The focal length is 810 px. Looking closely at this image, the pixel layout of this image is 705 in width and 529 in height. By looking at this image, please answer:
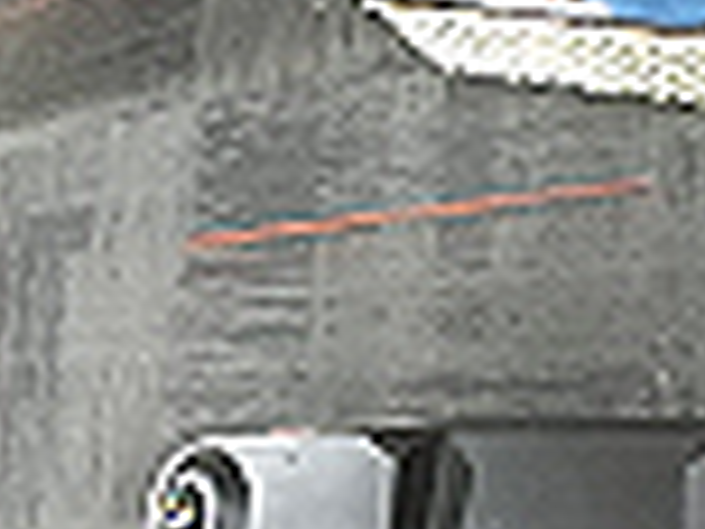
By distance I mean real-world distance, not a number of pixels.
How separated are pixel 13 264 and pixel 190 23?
46.6 cm

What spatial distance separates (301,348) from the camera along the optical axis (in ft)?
3.079

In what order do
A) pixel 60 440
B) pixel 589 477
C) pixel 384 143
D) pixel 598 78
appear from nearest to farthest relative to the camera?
1. pixel 589 477
2. pixel 598 78
3. pixel 384 143
4. pixel 60 440

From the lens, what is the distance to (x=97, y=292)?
1175 millimetres

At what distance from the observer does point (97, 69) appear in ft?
4.222

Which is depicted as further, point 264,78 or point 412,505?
point 264,78

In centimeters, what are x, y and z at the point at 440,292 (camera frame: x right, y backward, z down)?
(9.4, -84.3, 3.0)

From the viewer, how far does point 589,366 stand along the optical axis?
2.392ft

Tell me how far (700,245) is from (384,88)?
41.2 centimetres

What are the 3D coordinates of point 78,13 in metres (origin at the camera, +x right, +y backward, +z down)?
(-0.419, -1.345, -0.387)

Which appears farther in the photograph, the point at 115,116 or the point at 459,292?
the point at 115,116

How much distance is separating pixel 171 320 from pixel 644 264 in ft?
2.026

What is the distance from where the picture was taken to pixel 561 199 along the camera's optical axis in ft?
2.567

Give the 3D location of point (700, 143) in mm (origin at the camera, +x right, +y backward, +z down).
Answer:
(315, -710, -109)

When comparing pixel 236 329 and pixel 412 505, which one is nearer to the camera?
pixel 412 505

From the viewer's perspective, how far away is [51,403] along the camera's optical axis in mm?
1186

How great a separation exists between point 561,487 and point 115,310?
31.73 inches

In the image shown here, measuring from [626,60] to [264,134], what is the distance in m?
0.504

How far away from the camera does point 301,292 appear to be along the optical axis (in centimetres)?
95.6

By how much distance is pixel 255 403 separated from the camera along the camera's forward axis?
37.85 inches

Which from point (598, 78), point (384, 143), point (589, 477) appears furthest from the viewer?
point (384, 143)

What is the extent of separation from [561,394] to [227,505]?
12.95 inches

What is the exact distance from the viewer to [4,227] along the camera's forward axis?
4.417ft
